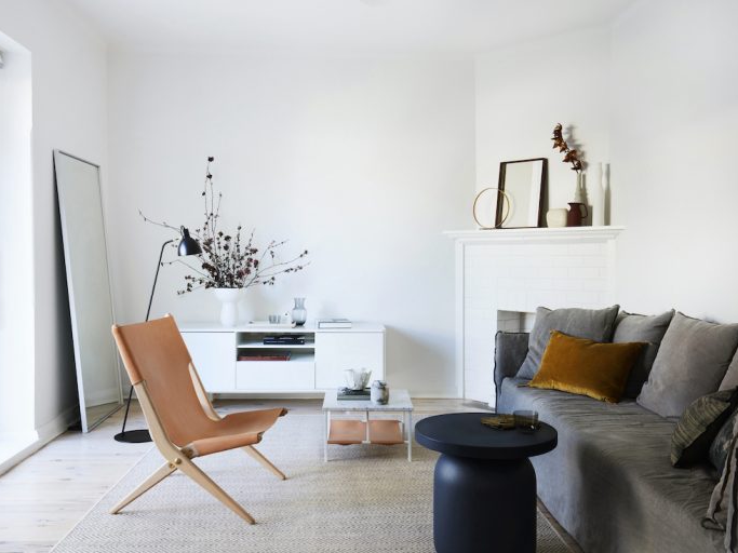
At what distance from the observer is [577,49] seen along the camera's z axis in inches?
190

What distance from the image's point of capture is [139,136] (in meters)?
5.25

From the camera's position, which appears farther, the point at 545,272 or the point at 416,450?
the point at 545,272

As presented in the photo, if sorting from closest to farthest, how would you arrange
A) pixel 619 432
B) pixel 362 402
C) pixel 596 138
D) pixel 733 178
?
pixel 619 432 < pixel 733 178 < pixel 362 402 < pixel 596 138

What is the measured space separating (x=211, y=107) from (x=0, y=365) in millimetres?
2475

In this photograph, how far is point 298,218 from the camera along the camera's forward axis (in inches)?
209

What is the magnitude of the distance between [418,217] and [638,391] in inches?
95.7

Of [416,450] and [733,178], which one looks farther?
[416,450]

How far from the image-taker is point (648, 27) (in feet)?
13.5

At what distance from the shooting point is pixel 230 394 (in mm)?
5325

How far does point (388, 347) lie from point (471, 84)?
219 cm

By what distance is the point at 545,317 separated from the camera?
4005 mm

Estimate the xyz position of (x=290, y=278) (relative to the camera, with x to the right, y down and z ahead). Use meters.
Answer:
(-0.63, 0.01, 5.31)

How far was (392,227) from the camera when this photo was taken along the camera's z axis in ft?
17.5

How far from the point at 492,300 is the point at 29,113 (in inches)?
132

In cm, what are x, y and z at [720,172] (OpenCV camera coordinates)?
(172, -51, 330)

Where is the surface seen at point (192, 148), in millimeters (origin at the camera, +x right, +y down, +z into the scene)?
(-1392, -1012, 5263)

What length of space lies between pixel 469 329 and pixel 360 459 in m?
1.75

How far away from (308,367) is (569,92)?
2.75 meters

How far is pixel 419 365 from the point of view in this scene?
5358 mm

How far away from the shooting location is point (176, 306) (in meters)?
5.28

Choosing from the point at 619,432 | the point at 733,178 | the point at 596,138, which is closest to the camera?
the point at 619,432

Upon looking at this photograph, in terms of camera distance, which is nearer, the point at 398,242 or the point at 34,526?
the point at 34,526
